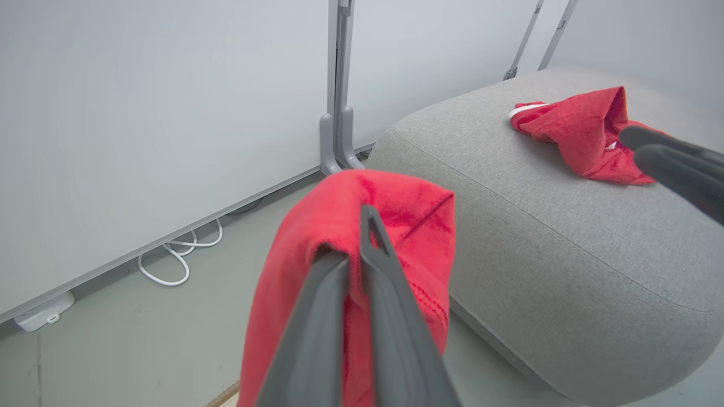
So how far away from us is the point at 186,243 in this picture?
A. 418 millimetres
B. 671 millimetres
B.
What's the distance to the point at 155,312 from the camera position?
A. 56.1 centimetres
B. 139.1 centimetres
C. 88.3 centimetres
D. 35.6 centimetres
A.
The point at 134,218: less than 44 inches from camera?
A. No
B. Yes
B.
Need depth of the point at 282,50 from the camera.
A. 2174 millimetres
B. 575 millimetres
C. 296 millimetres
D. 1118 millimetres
B.
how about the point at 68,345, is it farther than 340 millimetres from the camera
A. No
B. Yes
B.
